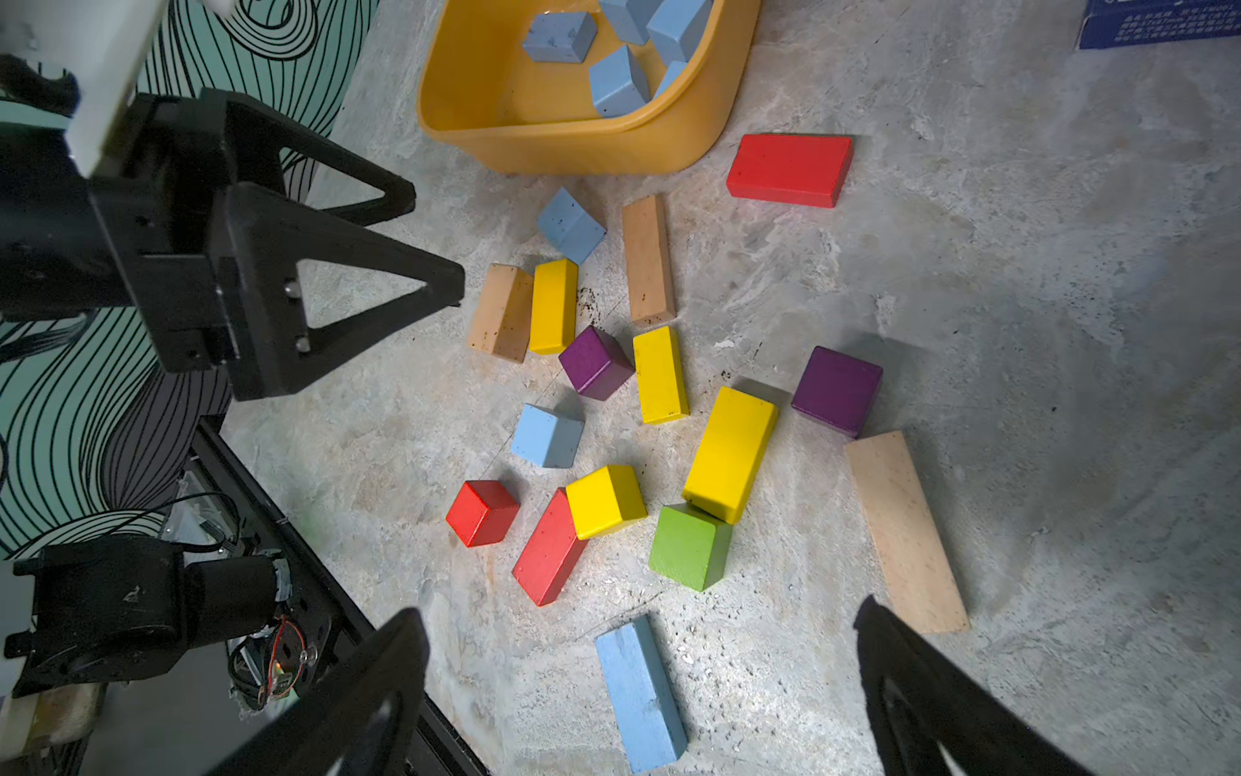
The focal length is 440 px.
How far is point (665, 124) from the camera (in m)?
0.236
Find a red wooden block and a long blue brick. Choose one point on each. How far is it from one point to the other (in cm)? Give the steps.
Red wooden block: at (786, 168), depth: about 23.7 cm
Long blue brick: at (648, 720), depth: about 22.1 cm
Difference in the image plane: about 27.8 cm
Depth difference = 23.7 - 22.1 = 1.6 cm
Total distance = sqrt(difference in the image plane^2 + depth difference^2) = sqrt(27.8^2 + 1.6^2) = 27.8 cm
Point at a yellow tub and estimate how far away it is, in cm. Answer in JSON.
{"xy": [510, 108], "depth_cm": 36.8}
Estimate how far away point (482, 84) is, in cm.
37.3
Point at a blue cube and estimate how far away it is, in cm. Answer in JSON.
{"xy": [571, 230], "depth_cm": 28.4}
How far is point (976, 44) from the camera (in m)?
0.219
